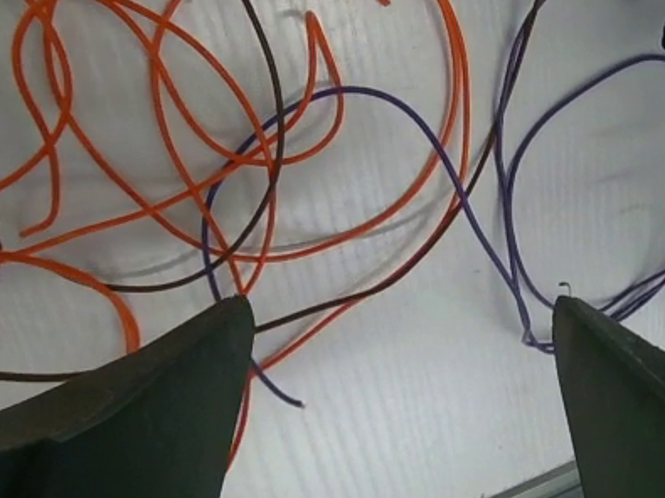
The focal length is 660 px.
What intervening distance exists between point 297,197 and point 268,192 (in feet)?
0.06

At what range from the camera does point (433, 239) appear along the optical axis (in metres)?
0.22

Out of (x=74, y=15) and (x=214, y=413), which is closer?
(x=214, y=413)

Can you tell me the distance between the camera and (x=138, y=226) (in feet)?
0.64

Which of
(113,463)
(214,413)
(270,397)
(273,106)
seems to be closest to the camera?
(113,463)

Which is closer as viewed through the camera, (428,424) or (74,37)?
(74,37)

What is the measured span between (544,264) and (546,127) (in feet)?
0.17

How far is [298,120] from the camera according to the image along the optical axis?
19.7 cm

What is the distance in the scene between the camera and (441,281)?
229mm

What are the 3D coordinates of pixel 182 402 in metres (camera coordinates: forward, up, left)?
(0.112, -0.025, 0.024)

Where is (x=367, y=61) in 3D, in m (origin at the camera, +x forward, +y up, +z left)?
(0.197, 0.056, -0.011)

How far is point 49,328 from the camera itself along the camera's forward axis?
19.7 cm

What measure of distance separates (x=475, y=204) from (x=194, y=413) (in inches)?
5.34

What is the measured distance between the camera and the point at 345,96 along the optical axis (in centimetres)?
19.9

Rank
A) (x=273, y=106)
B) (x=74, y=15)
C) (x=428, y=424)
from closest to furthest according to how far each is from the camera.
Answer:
(x=74, y=15) < (x=273, y=106) < (x=428, y=424)

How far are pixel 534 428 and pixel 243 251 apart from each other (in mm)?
145

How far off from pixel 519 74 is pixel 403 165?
49 mm

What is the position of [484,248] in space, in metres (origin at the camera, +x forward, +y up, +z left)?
(0.230, 0.000, -0.054)

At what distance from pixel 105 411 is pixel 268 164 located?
11.4 centimetres

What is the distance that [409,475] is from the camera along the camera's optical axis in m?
0.25

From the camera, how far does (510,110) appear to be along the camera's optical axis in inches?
8.47

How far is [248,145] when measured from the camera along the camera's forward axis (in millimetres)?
194

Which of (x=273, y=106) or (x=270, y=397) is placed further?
(x=270, y=397)
